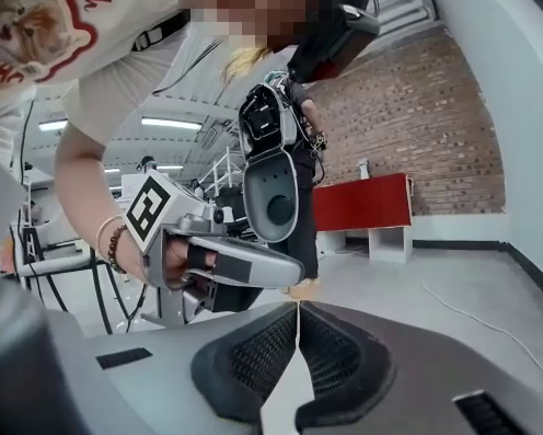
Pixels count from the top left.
If you stretched a string from point column 342, row 133 straight to point column 220, row 146, how long would it be? No need to be exact. Don't use digits.
=> three hundred forty-three centimetres
If you stretched a string from point column 356, row 189 straight to point column 423, row 308, how long would it be? No need to be exact. Don't use digits.
=> one hundred five centimetres
If you stretched a string from point column 403, row 191 straight to point column 228, row 293, how long would it be? No need to be exact. Don't use digits.
=> one hundred thirty-four centimetres
Which is nearer to us in this shot, point column 356, row 189 or point column 267, row 69?
=> point column 356, row 189
